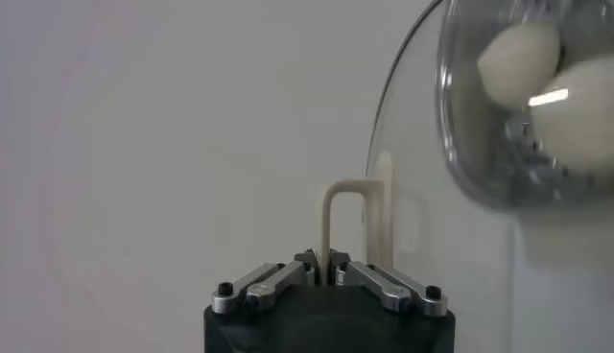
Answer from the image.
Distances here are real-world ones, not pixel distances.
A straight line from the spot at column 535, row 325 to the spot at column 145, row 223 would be 677 millimeters long.
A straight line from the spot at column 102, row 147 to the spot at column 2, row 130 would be 206 millimeters long.
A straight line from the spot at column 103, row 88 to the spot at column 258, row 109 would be 307 millimeters long.
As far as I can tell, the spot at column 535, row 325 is 478 millimeters from the camera.
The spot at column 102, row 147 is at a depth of 596 millimeters.
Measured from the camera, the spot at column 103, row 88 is 600 millimeters away.
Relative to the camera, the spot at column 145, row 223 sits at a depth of 587 millimeters.
